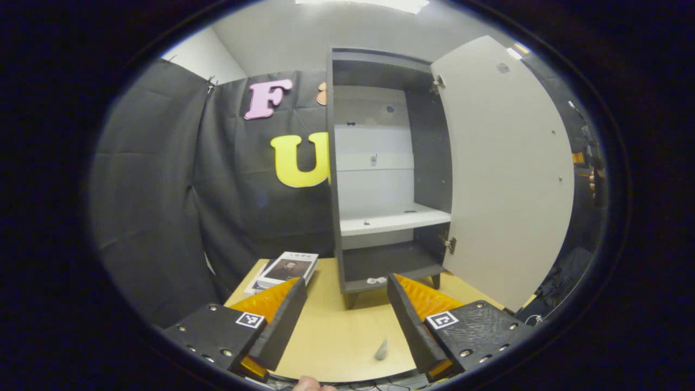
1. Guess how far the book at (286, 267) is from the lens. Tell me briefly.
Close to 62.1 cm.
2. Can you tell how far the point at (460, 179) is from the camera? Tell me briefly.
Roughly 42.7 cm.
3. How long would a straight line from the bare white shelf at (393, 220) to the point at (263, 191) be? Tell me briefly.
About 69.7 cm, straight-line.
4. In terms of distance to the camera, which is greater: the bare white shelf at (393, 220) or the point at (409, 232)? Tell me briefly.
The point at (409, 232), it's more distant.
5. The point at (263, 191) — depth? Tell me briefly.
It's roughly 85.7 cm from the lens.
